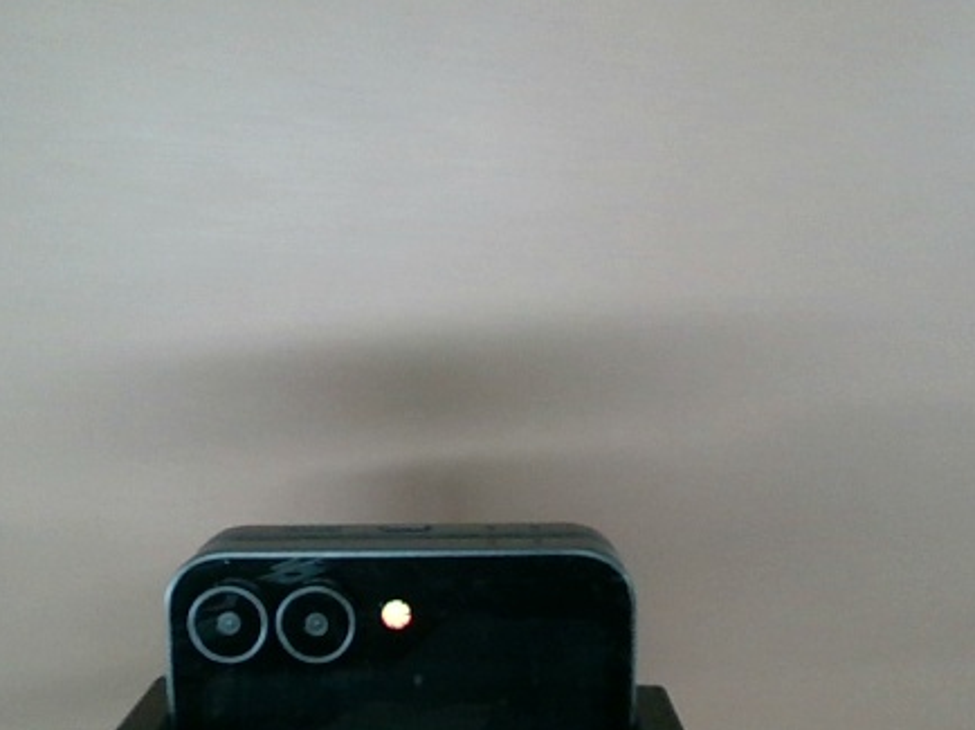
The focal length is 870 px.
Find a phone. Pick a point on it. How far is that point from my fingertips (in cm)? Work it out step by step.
Where the fingertips would meet: at (410, 714), depth ≈ 16.4 cm
Phone: at (401, 699), depth ≈ 13.0 cm
Forward = object depth - fingertip depth = 13.0 - 16.4 = -3.4 cm
Right of the fingertips ≈ 0.1 cm
Down from the fingertips ≈ -1.5 cm
Distance = √(forward² + right² + down²) = √((-3.4)² + 0.1² + (-1.5)²) = 3.7 cm
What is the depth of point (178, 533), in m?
0.266
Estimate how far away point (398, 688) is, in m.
0.130
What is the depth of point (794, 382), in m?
0.277
